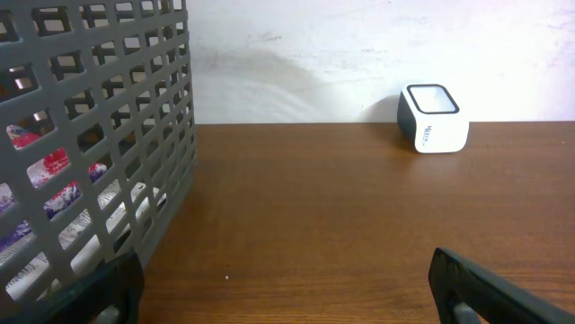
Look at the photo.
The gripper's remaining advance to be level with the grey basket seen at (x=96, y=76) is 4.8 in.
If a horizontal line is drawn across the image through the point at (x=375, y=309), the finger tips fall above it.
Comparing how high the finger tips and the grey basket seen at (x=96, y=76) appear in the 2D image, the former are lower.
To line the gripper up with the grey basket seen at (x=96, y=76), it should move 4.9 in left and 1.6 in up.
